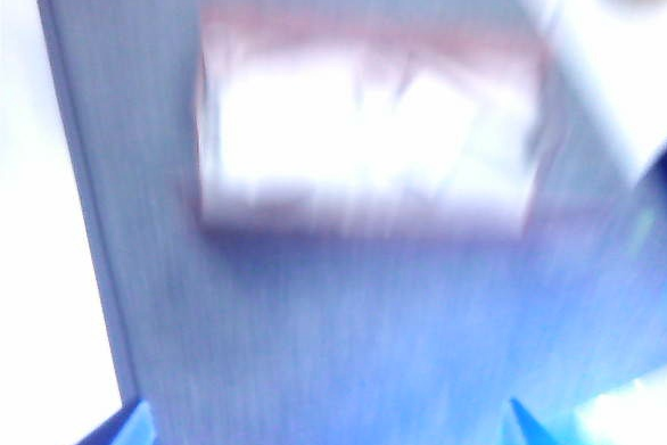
How far should I advance the hand so its fingertips are level with the case @ (364, 131)? (Unit: cm) 17.2
How far sideways must you move the gripper to be aligned with the case @ (364, 131)? (Unit: cm) Use signs: + is right. +0.3
